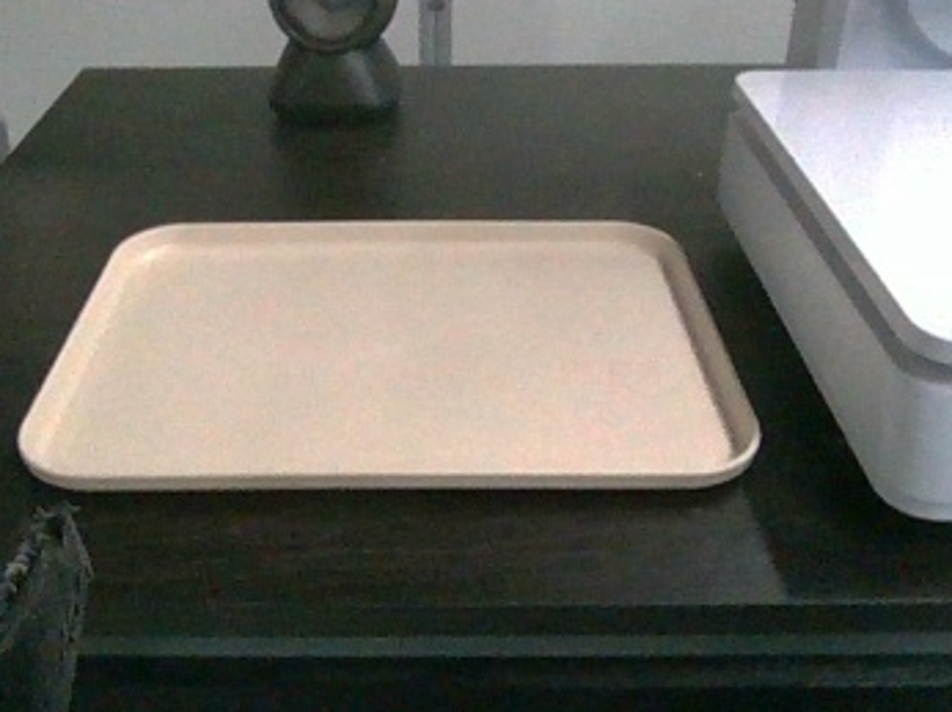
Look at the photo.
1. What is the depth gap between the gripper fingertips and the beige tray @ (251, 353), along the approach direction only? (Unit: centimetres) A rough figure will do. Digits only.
37
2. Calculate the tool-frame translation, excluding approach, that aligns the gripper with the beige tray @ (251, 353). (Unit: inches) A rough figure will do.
left: 4 / down: 9
